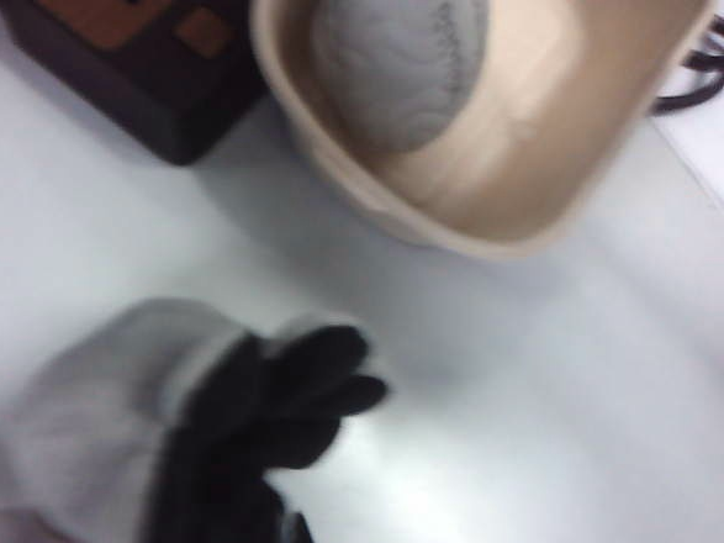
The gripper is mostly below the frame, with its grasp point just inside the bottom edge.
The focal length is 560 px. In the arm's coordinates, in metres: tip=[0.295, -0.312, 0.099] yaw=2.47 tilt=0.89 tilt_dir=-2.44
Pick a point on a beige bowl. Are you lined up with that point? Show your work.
Beige bowl: pixel (574, 68)
Where the gripper would land if lowered straight down: (259, 518)
Offset right in the picture ≈ 0.124 m
Offset up in the picture ≈ 0.182 m
Picture right, in the arm's axes = (cos(yaw), sin(yaw)) = (cos(2.47), sin(2.47)) = (-0.783, 0.622)
Picture up, in the arm's axes = (-sin(yaw), cos(yaw)) = (-0.622, -0.783)
Move = offset right * picture right + offset up * picture up = 0.124 * (-0.783, 0.622) + 0.182 * (-0.622, -0.783) = (-0.210, -0.065) m
Goal = tip + move = (0.295, -0.312) + (-0.210, -0.065) = (0.085, -0.377) m
Distance to move = sqrt((-0.210)^2 + (-0.065)^2) = 0.220 m
Lined up (within 0.02 m)? 0.220 >= 0.02, so no
